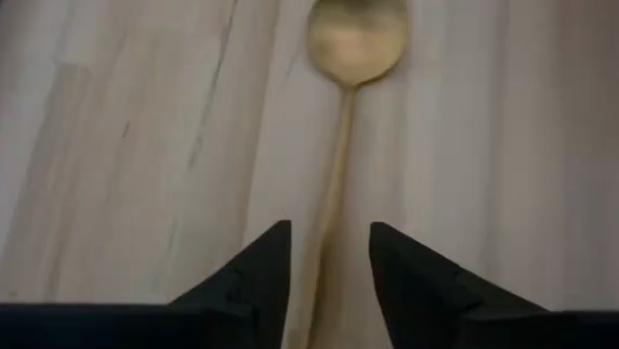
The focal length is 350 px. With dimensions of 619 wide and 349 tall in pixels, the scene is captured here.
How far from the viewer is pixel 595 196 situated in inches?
5.05

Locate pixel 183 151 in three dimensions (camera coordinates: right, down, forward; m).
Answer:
(-0.049, -0.009, 0.135)

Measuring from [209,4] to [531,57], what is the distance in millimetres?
135

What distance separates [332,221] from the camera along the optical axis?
5.05 inches

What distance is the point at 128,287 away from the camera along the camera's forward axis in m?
0.12

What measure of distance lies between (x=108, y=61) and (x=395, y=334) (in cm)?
14.9

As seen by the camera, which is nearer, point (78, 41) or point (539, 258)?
point (539, 258)

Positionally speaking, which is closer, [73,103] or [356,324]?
[356,324]

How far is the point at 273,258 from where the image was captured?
7.8 centimetres

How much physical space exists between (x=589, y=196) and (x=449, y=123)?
0.06 metres

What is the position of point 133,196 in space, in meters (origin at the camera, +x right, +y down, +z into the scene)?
(-0.067, 0.008, 0.132)

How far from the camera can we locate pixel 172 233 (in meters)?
0.13

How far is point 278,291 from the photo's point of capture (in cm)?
7.7

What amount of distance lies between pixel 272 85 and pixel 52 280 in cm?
11.0

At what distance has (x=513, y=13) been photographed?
0.479ft

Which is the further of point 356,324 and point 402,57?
point 402,57

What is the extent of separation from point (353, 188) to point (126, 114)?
95 millimetres

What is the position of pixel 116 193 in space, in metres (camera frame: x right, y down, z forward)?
(-0.074, 0.007, 0.133)

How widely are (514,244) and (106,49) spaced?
17.8cm

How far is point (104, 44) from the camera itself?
0.15 metres

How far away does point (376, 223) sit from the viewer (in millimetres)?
104
